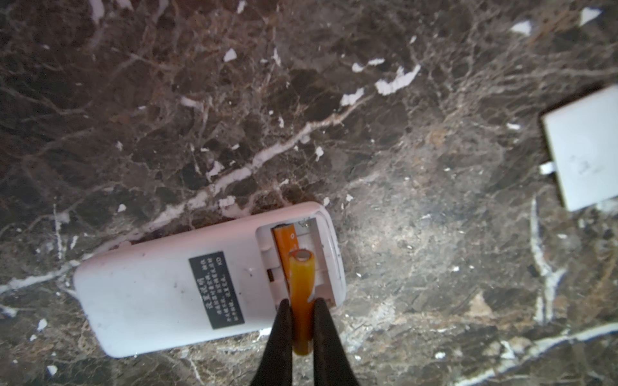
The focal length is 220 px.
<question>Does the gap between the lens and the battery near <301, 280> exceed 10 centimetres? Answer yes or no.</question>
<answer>no</answer>
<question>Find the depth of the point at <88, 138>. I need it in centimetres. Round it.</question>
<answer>approx. 11 centimetres</answer>
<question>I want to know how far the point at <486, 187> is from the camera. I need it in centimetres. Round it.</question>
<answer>approx. 11 centimetres</answer>
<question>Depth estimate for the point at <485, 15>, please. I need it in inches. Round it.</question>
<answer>approx. 4 inches</answer>
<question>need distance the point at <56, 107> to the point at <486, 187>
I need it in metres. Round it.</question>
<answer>approx. 0.22 metres</answer>
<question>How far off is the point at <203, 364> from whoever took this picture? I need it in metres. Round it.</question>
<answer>approx. 0.13 metres</answer>
